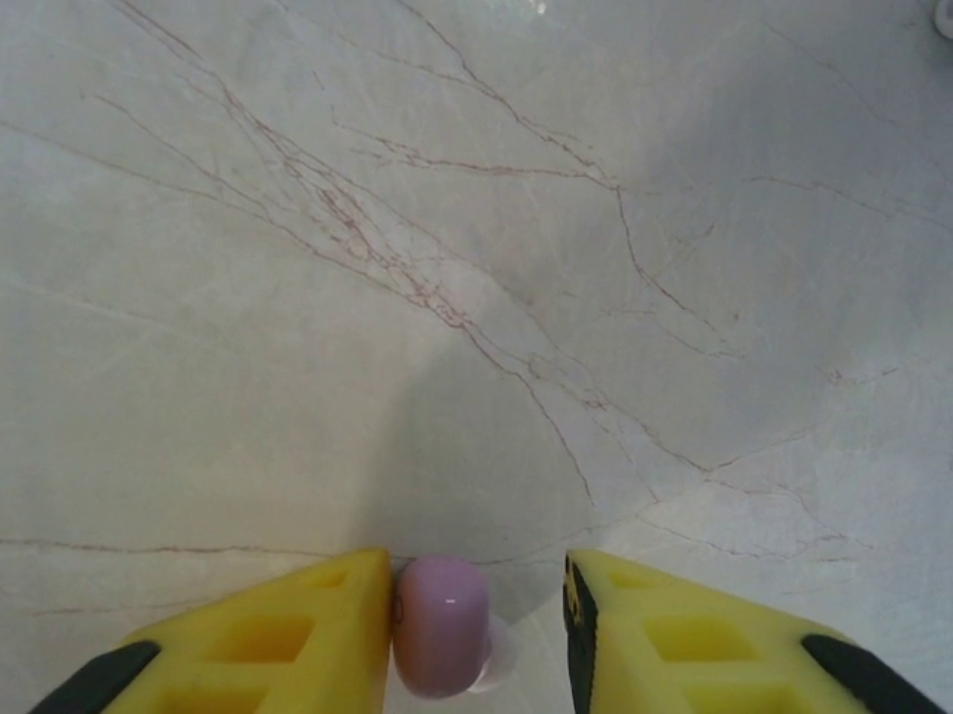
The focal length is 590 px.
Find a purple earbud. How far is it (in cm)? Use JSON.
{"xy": [441, 622], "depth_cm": 8.0}
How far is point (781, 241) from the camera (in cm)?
12.2
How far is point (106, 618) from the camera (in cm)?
7.6
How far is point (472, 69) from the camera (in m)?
0.09
